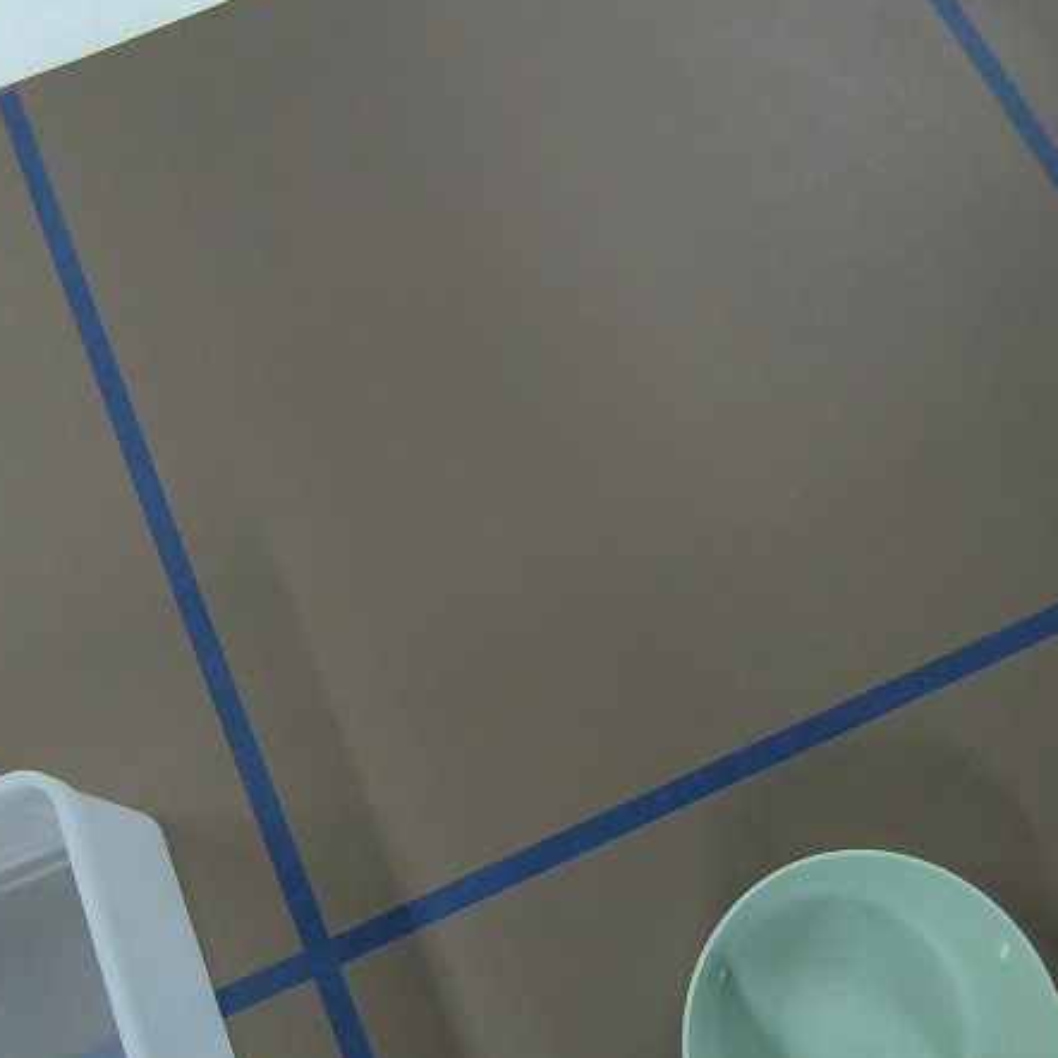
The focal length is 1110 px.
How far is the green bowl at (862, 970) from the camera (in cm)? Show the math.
Real span ≈ 11.2 cm
Edges: (695, 970), (1044, 970)
Span in pixels = 1044 − 695 = 349 px
Distance from the camera = focal length × real span ÷ span in pixels = 1110 × 11.2 ÷ 349 = 35.6 cm
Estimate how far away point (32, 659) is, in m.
0.431
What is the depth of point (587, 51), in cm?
49.5
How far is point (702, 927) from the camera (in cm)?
39.6
